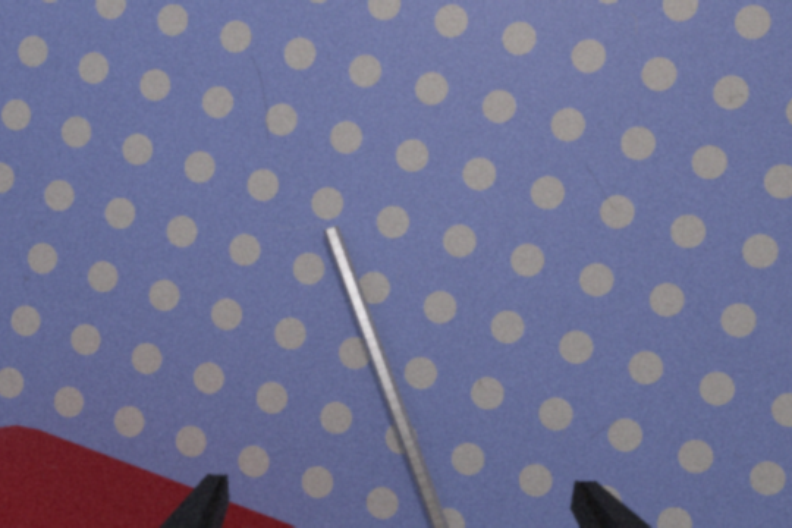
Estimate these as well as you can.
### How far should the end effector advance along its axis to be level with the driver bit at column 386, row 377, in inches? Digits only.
1.3

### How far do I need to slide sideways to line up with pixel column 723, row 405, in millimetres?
81 to the right

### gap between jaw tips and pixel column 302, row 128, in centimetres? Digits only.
8.9

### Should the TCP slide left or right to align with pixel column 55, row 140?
left

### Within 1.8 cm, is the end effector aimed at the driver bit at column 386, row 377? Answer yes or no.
Yes

